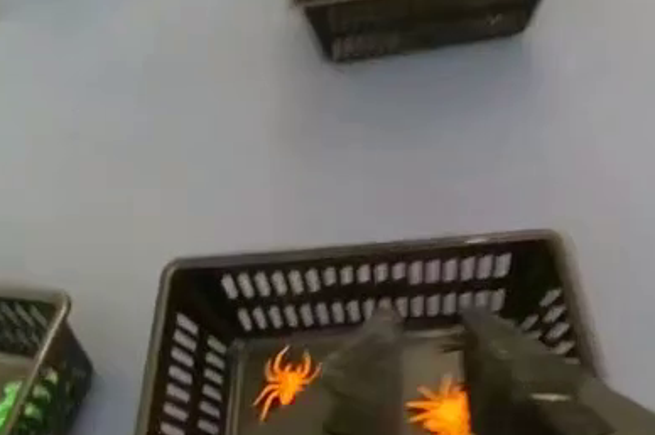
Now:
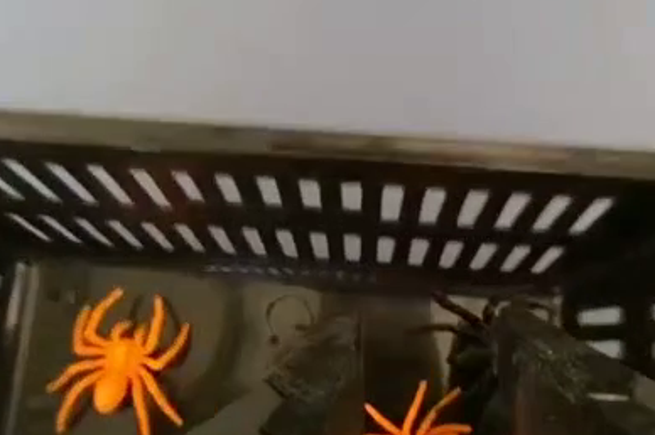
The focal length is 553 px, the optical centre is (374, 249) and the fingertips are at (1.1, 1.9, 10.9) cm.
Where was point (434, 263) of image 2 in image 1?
[440, 309]
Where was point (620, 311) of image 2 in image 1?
[535, 318]
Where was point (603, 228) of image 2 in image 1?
[512, 272]
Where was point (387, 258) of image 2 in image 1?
[419, 310]
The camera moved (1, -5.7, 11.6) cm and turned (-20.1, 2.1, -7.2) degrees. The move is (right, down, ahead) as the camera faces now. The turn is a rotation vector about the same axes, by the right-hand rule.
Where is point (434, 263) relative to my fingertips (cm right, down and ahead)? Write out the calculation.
In image 1: (440, 309)
Lens distortion: small
Corrected for the turn = (440, 309) rotated by (20.1, -2.1, 7.2) degrees = (425, 120)
Parallax in y = 120 - 263 = -143 px
Pixels from centre = 120 - 249 = -129 px
Depth = (focal length · move down - pixels from centre · move ahead) / parallax = (553 · (-5.7) - (-129) · 11.6) / (-143) = (-3152.1 - (-1496.4)) / (-143) = -1655.7 / (-143) = 11.6 cm
Right of the camera = (x - centre x) · depth / focal length = (434 - 374) · 11.6 / 553 = 1.3 cm
Down from the camera = (y - centre y) · depth / focal length = (263 - 249) · 11.6 / 553 = 0.3 cm
From the fingertips = (right, down, depth) - fingertips = (1.3, 0.3, 11.6) - (1.1, 1.9, 10.9) = (0.2, -1.6, 0.7) cm
Between the fingers? maybe
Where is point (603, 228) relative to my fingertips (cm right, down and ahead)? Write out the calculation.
In image 1: (512, 272)
Lens distortion: small
Corrected for the turn = (512, 272) rotated by (20.1, -2.1, 7.2) degrees = (504, 91)
Parallax in y = 91 - 228 = -137 px
Pixels from centre = 91 - 249 = -158 px
Depth = (focal length · move down - pixels from centre · move ahead) / parallax = (553 · (-5.7) - (-158) · 11.6) / (-137) = (-3152.1 - (-1832.8)) / (-137) = -1319.3 / (-137) = 9.6 cm
Right of the camera = (x - centre x) · depth / focal length = (603 - 374) · 9.6 / 553 = 4.0 cm
Down from the camera = (y - centre y) · depth / focal length = (228 - 249) · 9.6 / 553 = -0.4 cm
From the fingertips = (right, down, depth) - fingertips = (4.0, -0.4, 9.6) - (1.1, 1.9, 10.9) = (2.9, -2.3, -1.3) cm
Between the fingers? no
